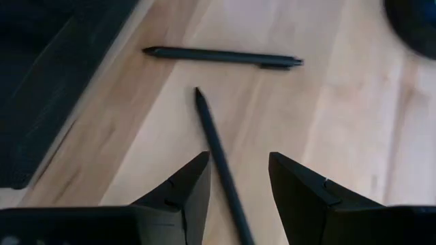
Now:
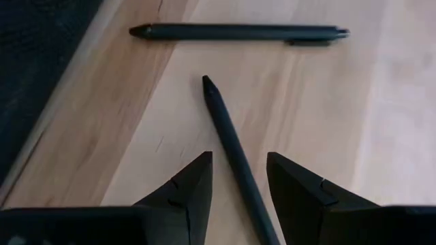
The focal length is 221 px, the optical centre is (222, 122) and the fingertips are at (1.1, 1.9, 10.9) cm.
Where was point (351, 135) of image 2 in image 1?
[300, 138]
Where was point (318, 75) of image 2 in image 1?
[279, 92]
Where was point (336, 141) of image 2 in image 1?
[289, 141]
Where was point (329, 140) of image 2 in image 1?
[284, 140]
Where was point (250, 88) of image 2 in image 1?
[228, 98]
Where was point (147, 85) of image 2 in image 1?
[153, 91]
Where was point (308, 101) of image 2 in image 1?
[270, 111]
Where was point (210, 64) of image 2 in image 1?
[201, 79]
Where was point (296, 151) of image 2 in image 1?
[259, 147]
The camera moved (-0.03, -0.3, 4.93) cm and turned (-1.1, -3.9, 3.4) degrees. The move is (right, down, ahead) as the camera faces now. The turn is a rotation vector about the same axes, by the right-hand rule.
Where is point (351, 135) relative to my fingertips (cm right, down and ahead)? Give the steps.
Match in image 1: (300, 138)
Lens distortion: small
Without the rotation = (300, 138) rotated by (1.1, 3.9, -3.4) degrees = (318, 129)
Parallax in x = 318 - 351 = -33 px
Pixels from centre = 318 - 222 = 96 px
Depth = (focal length * move right - pixels from centre * move ahead) / parallax = (221 * (-0.03) - 96 * 4.93) / (-33) = (-6.63 - 473.28) / (-33) = -479.91 / (-33) = 14.5 cm
Right of the camera = (x - centre x) * depth / focal length = (351 - 222) * 14.5 / 221 = 8.5 cm
Down from the camera = (y - centre y) * depth / focal length = (135 - 122) * 14.5 / 221 = 0.9 cm
Offset = (right, down, depth) - fingertips = (8.5, 0.9, 14.5) - (1.1, 1.9, 10.9) = (7.4, -1.0, 3.6) cm
Between the fingers? no
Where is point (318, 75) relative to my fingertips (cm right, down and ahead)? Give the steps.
Match in image 1: (279, 92)
Lens distortion: small
Without the rotation = (279, 92) rotated by (1.1, 3.9, -3.4) degrees = (293, 83)
Parallax in x = 293 - 318 = -25 px
Pixels from centre = 293 - 222 = 71 px
Depth = (focal length * move right - pixels from centre * move ahead) / parallax = (221 * (-0.03) - 71 * 4.93) / (-25) = (-6.63 - 350.03) / (-25) = -356.66 / (-25) = 14.3 cm
Right of the camera = (x - centre x) * depth / focal length = (318 - 222) * 14.3 / 221 = 6.2 cm
Down from the camera = (y - centre y) * depth / focal length = (75 - 122) * 14.3 / 221 = -3.0 cm
Offset = (right, down, depth) - fingertips = (6.2, -3.0, 14.3) - (1.1, 1.9, 10.9) = (5.1, -4.9, 3.4) cm
Between the fingers? no
